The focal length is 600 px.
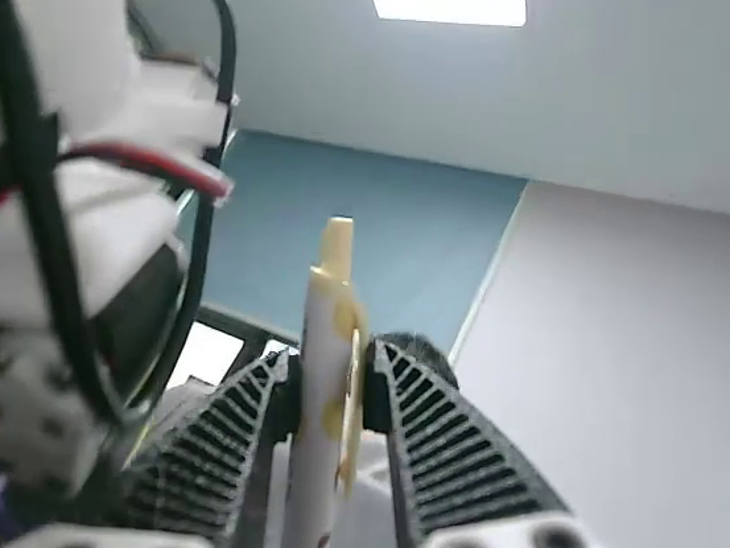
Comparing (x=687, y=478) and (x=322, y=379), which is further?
(x=687, y=478)

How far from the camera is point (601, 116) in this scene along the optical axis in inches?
89.95

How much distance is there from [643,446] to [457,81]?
152.3 cm

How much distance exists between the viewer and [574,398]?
2.13m

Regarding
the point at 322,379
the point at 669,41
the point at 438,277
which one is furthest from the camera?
the point at 438,277

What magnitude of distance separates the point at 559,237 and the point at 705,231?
1.813 ft

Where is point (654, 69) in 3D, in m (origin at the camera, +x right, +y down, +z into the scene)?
(0.968, -0.686, 1.994)

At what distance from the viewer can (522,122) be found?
2477 mm

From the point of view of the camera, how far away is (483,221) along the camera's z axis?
8.946 feet

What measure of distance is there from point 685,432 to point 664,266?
2.221 ft

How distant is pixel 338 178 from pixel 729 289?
182.6 centimetres

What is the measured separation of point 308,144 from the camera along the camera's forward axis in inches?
131.56

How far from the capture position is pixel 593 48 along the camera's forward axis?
2023mm

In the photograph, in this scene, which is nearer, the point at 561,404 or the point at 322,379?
the point at 322,379

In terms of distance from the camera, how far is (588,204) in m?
2.62

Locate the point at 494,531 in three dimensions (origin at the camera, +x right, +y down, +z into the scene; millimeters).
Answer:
(16, 32, 76)

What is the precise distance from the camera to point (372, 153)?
3.18 metres
